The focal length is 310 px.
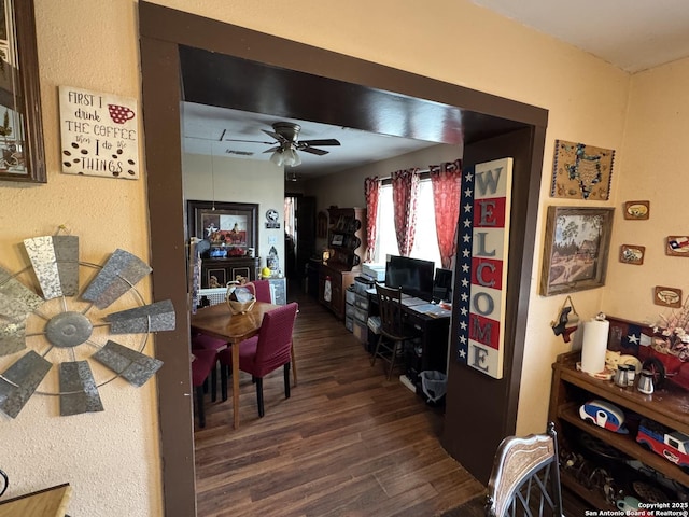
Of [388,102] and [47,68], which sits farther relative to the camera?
[388,102]

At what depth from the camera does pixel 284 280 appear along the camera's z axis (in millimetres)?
4754

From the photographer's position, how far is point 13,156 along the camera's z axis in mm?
659

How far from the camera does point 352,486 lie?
71.3 inches

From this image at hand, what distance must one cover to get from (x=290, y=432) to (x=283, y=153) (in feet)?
7.79

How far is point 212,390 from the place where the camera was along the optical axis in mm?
2686

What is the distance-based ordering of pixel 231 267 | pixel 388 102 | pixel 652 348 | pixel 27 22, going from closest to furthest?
pixel 27 22, pixel 388 102, pixel 652 348, pixel 231 267

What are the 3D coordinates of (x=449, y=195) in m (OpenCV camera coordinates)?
(1.08, -0.65, 3.17)

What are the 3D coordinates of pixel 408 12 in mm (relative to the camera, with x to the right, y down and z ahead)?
(226, -867, 1088)

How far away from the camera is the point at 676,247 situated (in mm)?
1552

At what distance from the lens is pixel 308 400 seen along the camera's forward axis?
267cm

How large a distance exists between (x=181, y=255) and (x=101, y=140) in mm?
330

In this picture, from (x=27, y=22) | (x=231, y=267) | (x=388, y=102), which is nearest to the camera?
(x=27, y=22)

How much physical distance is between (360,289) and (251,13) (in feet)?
11.1

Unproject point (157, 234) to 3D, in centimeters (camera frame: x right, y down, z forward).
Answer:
(-50, -6, 82)

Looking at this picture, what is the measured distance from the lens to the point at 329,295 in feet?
16.3

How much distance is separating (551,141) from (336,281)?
3.54 m

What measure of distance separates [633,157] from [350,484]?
2.46m

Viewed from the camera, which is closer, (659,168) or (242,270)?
(659,168)

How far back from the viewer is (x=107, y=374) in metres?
0.81

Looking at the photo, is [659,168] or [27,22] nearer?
[27,22]

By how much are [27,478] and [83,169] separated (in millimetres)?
771

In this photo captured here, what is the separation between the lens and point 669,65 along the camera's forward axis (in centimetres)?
157
